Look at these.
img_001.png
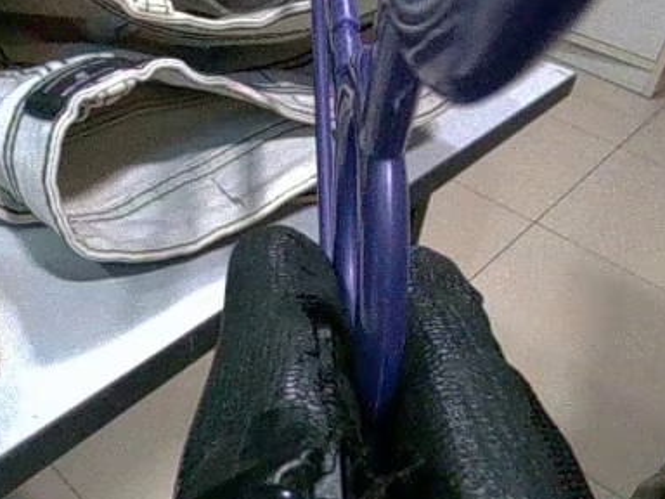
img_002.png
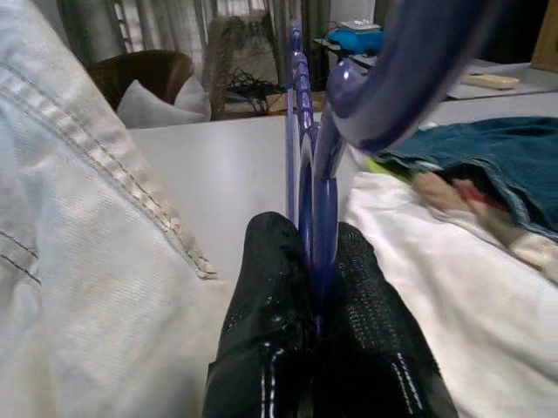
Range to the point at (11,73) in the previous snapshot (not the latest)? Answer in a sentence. The point at (11,73) in the previous snapshot (not the latest) sits 25.2 cm from the camera.
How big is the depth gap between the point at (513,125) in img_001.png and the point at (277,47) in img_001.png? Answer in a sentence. Compared with the point at (277,47) in img_001.png, the point at (513,125) in img_001.png is farther from the lens by 6.6 cm.
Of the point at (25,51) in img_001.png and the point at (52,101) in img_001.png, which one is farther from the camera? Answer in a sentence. Comparing the point at (52,101) in img_001.png with the point at (25,51) in img_001.png, the object at greater depth is the point at (25,51) in img_001.png.
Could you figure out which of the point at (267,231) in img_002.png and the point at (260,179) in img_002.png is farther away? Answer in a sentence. Seen from the camera, of the point at (267,231) in img_002.png and the point at (260,179) in img_002.png the further one is the point at (260,179) in img_002.png.
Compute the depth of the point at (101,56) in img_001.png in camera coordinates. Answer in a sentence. The camera is separated from the point at (101,56) in img_001.png by 23.9 cm.
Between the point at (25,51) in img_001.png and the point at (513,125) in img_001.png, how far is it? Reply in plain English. Straight-line distance, the point at (513,125) in img_001.png to the point at (25,51) in img_001.png: 25.6 cm.
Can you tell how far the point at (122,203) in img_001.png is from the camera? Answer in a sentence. The depth of the point at (122,203) in img_001.png is 25.2 cm.
